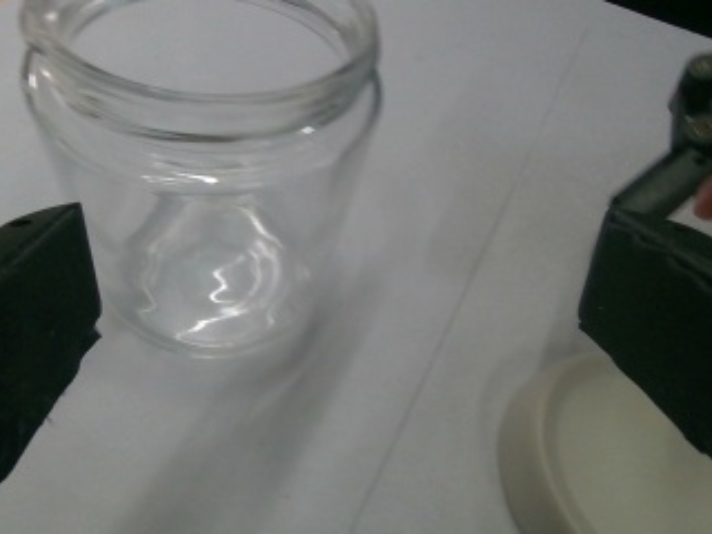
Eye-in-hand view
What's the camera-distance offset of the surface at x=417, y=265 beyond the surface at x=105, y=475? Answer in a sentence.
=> Taking the surface at x=105, y=475 as the reference, the surface at x=417, y=265 is farther away by 2.9 in.
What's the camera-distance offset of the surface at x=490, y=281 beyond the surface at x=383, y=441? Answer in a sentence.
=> Taking the surface at x=383, y=441 as the reference, the surface at x=490, y=281 is farther away by 2.0 in.
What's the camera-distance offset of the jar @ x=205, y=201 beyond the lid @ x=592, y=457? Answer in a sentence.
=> Taking the lid @ x=592, y=457 as the reference, the jar @ x=205, y=201 is farther away by 1.9 in.
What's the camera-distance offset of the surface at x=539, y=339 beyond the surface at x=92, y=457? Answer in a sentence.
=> Taking the surface at x=92, y=457 as the reference, the surface at x=539, y=339 is farther away by 2.5 in.
